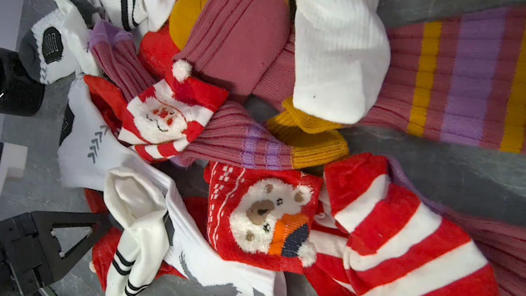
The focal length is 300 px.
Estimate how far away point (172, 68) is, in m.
0.275
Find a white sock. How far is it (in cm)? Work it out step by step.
Pixel: (342, 42)
Endpoints: (296, 36), (383, 26)
Apparent span = sqrt((383 - 296)**2 + (36 - 26)**2) = 88 px
Actual span ~ 5.7 cm
Depth = focal length * actual span / apparent span = 300 * 5.7 / 88 = 19.4 cm
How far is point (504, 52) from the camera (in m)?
0.179
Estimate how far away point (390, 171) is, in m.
0.185
